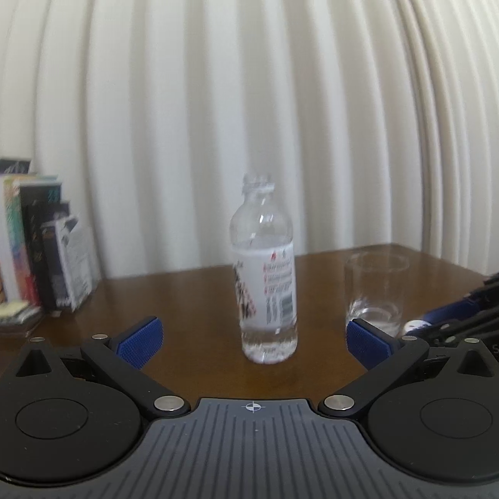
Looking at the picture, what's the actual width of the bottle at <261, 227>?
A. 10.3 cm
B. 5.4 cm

B

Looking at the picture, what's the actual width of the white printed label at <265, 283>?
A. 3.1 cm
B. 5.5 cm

B

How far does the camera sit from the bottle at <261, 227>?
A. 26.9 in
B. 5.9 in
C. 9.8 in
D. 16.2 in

C

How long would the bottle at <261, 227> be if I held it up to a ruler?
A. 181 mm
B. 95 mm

A

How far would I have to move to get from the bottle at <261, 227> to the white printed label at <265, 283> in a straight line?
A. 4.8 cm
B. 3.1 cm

A

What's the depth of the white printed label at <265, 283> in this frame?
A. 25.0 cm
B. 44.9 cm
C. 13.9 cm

A

